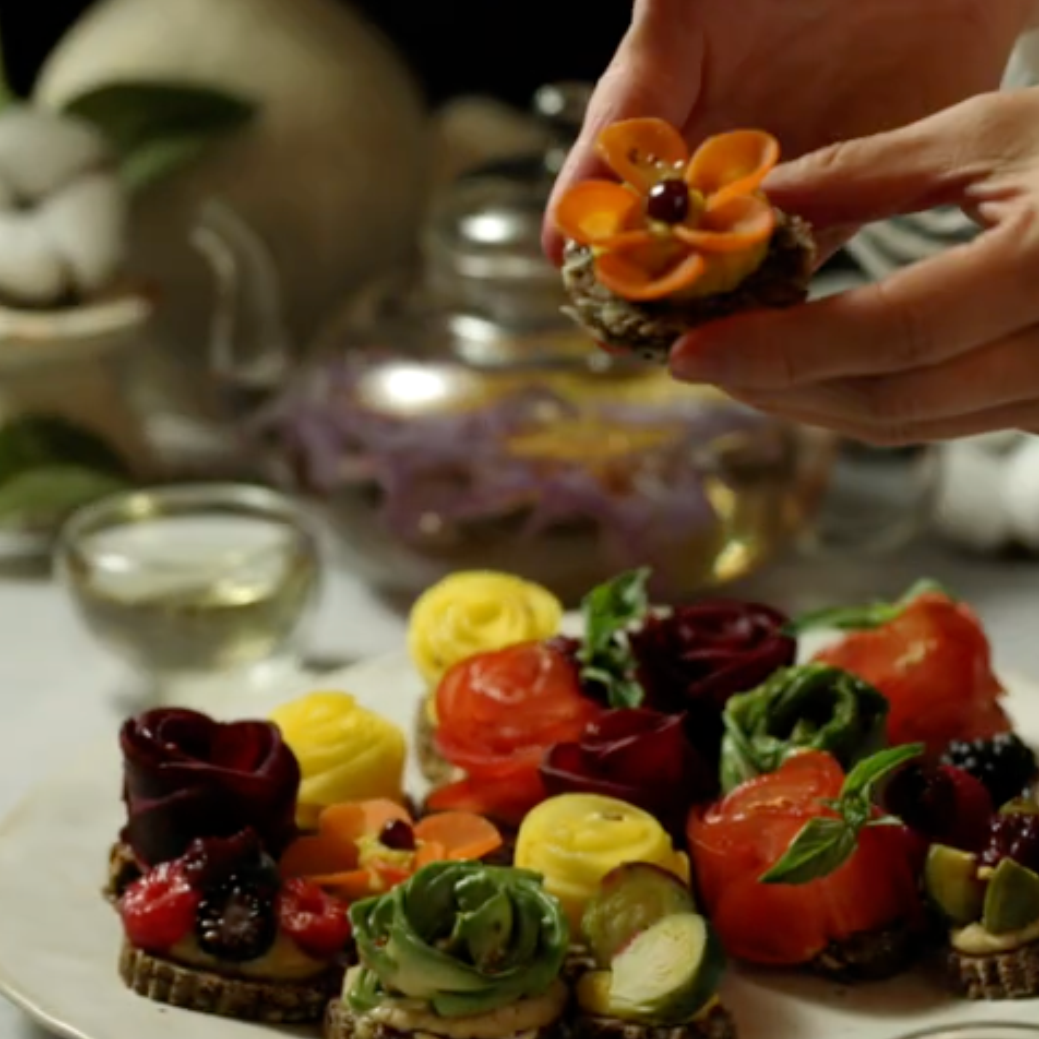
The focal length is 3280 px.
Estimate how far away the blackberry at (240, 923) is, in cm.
100.0
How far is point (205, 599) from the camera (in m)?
1.35
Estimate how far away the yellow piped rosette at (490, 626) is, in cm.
121.3
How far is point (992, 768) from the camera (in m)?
1.08
